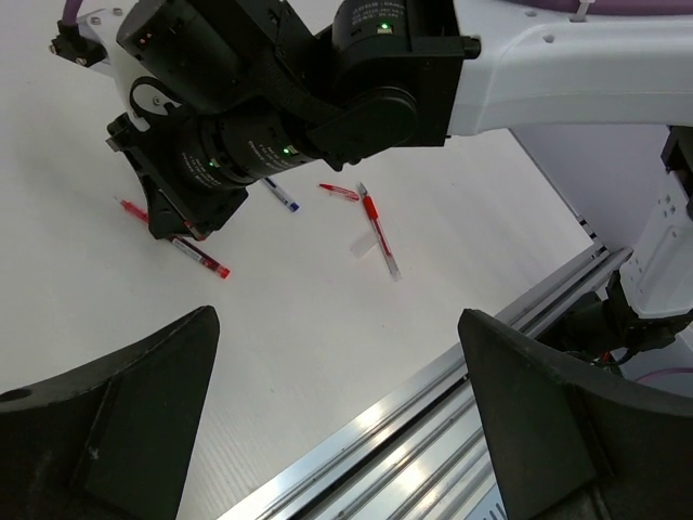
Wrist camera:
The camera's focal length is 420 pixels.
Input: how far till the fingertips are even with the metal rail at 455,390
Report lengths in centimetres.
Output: Approx. 11.2 centimetres
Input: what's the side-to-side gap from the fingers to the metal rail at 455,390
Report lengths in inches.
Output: 4.7 inches to the right
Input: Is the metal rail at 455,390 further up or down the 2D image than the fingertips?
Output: Down
